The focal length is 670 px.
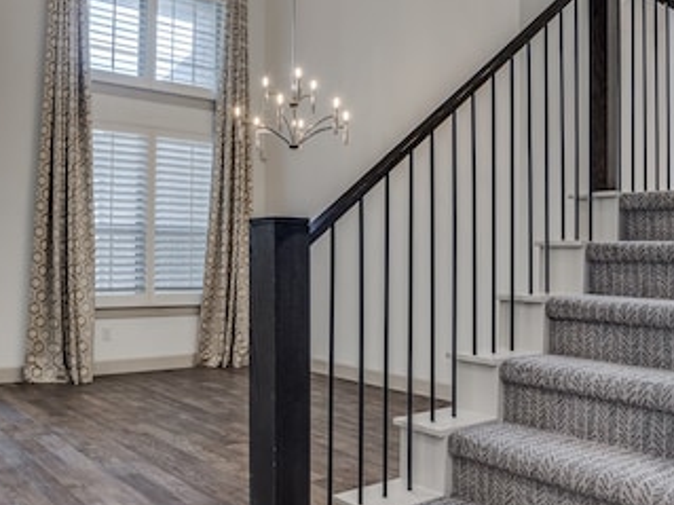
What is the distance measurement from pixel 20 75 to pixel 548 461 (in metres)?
5.07

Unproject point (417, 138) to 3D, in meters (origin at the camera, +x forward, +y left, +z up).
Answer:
(2.07, -0.23, 0.34)

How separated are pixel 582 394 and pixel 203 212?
4.86 m

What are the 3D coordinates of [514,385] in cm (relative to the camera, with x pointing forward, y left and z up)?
(218, -54, -42)

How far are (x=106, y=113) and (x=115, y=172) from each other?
52cm

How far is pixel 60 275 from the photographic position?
17.2 ft

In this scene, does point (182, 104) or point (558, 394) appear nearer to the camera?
point (558, 394)

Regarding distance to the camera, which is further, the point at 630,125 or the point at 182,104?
the point at 182,104

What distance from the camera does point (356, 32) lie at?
5.80 meters

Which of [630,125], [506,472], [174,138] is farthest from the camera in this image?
[174,138]

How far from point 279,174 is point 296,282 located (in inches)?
197

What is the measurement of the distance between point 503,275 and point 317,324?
200cm

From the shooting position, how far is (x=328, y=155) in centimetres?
601

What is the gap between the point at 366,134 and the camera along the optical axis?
564cm

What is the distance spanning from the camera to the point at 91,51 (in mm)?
5644

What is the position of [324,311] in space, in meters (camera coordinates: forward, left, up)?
(5.95, 0.14, -0.53)

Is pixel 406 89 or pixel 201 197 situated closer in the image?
pixel 406 89

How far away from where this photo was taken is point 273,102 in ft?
21.2

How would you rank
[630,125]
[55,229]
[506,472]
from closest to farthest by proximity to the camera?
[506,472] → [630,125] → [55,229]

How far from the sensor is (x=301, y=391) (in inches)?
64.7

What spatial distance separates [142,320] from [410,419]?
4362mm

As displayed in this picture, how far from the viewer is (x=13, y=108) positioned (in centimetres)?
518

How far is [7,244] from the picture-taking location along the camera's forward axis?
513 cm
